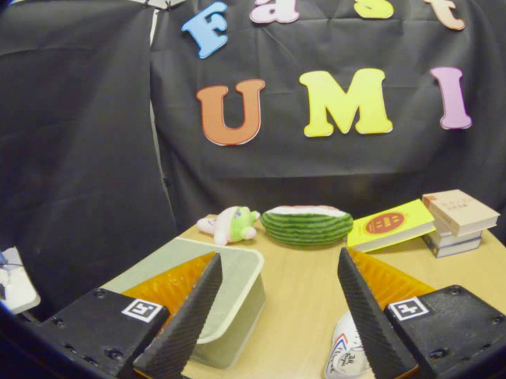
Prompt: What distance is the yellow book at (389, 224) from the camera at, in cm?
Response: approximately 59.0 centimetres

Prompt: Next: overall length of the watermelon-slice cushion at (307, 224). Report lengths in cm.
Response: approximately 28.0 centimetres

